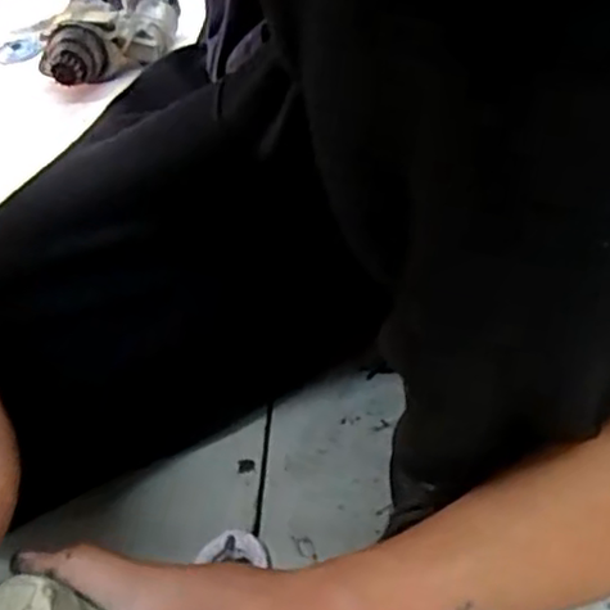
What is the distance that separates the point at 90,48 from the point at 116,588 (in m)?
0.766

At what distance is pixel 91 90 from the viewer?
97.9cm

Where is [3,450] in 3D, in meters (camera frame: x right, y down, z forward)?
(-0.111, 0.054, 0.295)

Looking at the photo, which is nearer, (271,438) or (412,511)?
(412,511)

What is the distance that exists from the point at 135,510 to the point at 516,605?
296mm

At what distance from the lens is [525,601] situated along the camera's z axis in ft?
0.966

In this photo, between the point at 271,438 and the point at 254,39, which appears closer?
the point at 254,39

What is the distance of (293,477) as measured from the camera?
21.31 inches

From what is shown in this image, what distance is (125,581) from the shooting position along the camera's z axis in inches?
11.61

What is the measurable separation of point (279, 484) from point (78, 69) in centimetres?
59.2

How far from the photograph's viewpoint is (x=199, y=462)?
55.1cm

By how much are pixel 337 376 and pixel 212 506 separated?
135 millimetres

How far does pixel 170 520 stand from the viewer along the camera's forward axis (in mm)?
519

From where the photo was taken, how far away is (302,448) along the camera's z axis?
556mm

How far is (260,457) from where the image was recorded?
0.558m

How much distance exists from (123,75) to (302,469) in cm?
62.6

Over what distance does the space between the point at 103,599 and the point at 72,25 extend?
2.554ft

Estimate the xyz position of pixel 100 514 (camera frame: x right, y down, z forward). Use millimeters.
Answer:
(-131, 135, 510)

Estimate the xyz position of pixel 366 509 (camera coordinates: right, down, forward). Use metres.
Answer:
(0.042, 0.136, 0.520)

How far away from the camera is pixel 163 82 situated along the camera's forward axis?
51.1 centimetres
